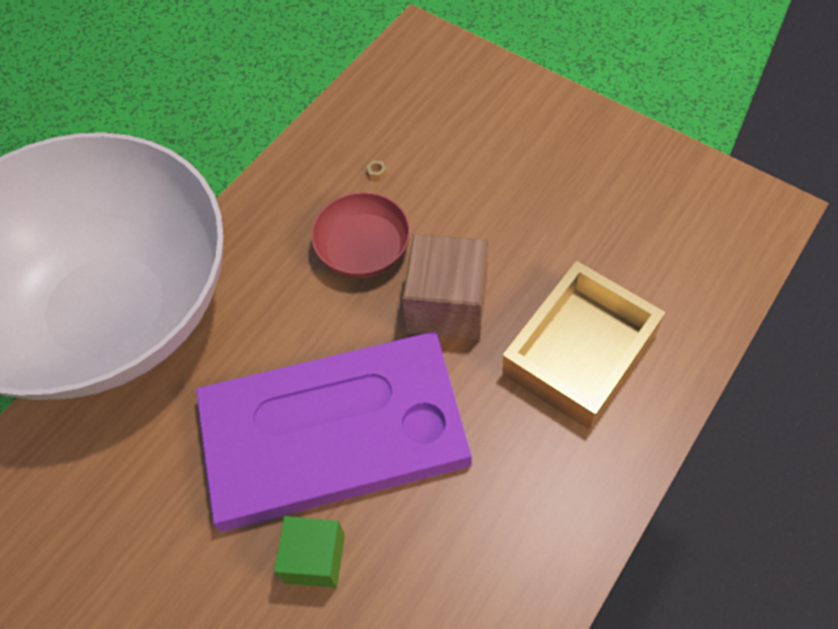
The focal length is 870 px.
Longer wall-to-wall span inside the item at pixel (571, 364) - 0.073 m
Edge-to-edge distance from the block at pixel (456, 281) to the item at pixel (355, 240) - 0.009 m
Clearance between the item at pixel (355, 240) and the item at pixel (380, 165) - 0.029 m
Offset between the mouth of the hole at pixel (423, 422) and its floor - 0.008 m
